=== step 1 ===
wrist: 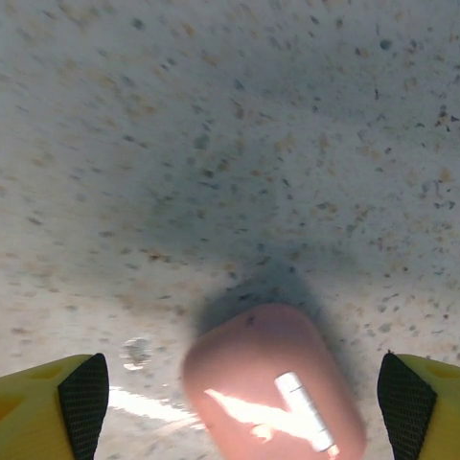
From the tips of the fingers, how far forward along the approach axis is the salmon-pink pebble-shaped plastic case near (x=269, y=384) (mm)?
9 millimeters forward.
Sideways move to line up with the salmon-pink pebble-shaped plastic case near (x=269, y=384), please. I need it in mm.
8 millimeters right to line up with the salmon-pink pebble-shaped plastic case near (x=269, y=384).
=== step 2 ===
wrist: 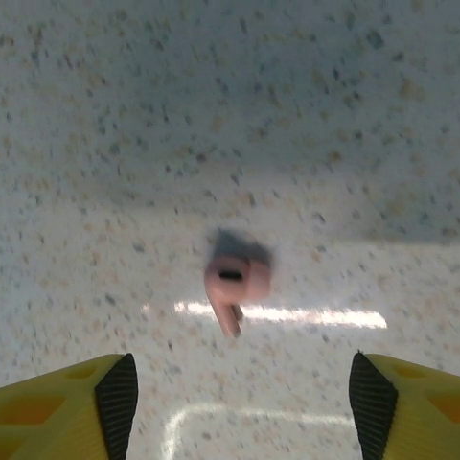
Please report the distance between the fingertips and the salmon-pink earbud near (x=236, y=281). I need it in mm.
Around 32 millimeters to the salmon-pink earbud near (x=236, y=281).
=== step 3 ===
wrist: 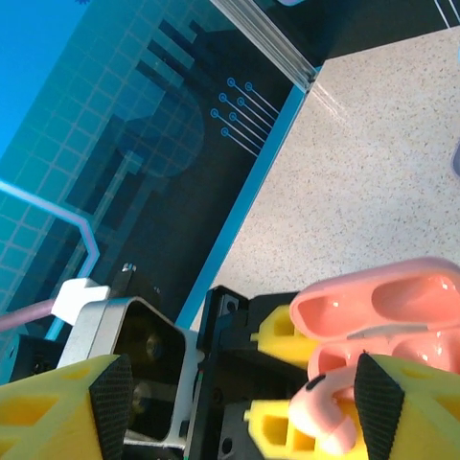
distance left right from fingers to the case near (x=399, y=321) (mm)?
Something like 50 millimeters right.
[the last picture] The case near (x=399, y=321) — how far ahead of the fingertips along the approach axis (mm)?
It's 26 millimeters.
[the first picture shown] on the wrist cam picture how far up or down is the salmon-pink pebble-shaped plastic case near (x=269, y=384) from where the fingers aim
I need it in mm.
Looks like 14 millimeters down.
